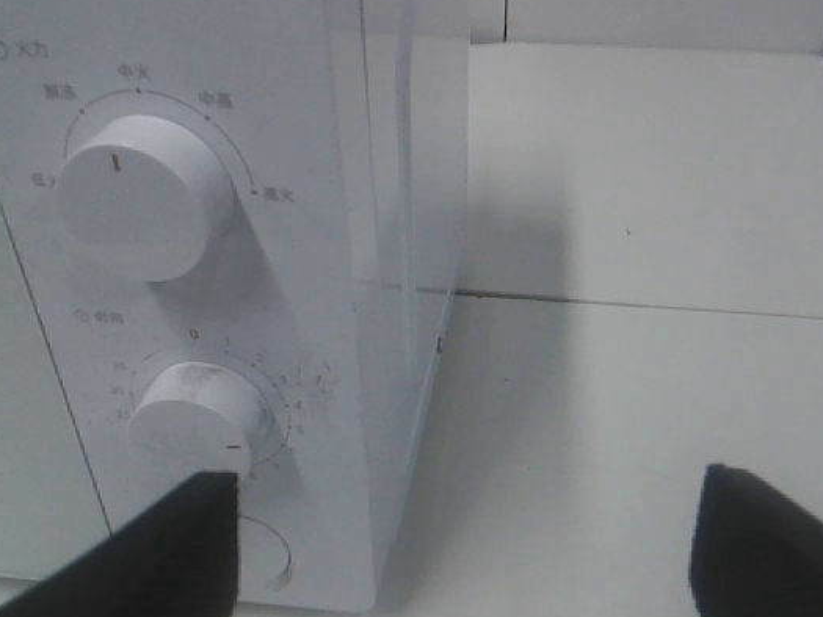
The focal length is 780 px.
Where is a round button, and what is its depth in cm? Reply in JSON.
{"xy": [145, 194], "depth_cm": 18.5}
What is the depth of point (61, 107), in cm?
19.3
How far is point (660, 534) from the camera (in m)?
0.347
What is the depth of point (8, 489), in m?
0.274
